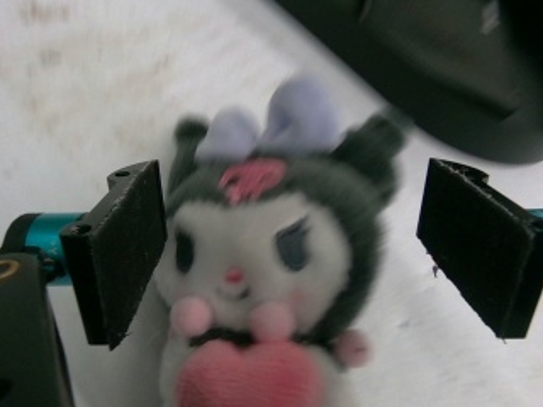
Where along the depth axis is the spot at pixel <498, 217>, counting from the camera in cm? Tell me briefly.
Somewhere near 8.3 cm.
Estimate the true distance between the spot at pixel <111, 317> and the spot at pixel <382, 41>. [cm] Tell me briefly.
~17.3 cm
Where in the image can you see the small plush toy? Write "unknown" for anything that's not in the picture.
<265, 255>
